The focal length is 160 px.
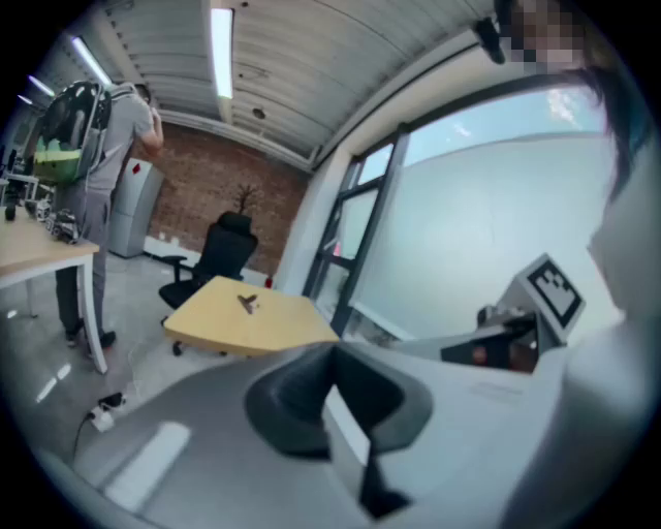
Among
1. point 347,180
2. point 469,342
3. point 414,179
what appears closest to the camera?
point 469,342

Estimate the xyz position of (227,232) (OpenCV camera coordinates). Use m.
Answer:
(-0.973, -0.303, 1.288)

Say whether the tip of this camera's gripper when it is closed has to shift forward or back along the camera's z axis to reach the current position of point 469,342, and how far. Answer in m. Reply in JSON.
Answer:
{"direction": "back", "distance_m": 0.034}

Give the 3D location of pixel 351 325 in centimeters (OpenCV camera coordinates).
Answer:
(17.0, 52.1, 128.0)

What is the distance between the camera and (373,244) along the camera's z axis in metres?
1.238

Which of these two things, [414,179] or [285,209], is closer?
[414,179]

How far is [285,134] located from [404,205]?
2681mm

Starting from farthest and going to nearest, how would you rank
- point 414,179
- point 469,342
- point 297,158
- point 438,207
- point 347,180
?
point 297,158 → point 347,180 → point 414,179 → point 438,207 → point 469,342

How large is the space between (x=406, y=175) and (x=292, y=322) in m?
1.412

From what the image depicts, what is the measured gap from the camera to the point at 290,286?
6.617 ft

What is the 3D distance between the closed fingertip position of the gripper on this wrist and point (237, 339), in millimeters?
445

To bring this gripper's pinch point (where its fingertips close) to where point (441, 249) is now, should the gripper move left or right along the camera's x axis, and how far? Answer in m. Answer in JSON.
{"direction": "right", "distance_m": 0.619}

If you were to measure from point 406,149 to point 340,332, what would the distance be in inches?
71.64

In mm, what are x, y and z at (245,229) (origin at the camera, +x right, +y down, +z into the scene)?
(-791, -324, 1303)

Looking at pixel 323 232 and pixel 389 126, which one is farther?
pixel 323 232

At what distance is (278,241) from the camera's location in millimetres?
2951

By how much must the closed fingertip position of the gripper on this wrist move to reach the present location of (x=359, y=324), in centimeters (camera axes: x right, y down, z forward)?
(22.6, 44.4, 113.2)

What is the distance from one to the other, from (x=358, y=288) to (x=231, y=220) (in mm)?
1295

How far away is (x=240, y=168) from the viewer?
2377 millimetres

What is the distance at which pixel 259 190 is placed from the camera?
2.619 m

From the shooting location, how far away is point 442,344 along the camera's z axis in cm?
8.5

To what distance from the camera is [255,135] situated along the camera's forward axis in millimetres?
1992

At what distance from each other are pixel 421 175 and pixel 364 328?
1.294 metres

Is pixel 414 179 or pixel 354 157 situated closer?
pixel 414 179

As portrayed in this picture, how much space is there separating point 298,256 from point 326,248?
1.258 feet

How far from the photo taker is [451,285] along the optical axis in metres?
0.687

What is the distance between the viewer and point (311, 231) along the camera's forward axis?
2.006m
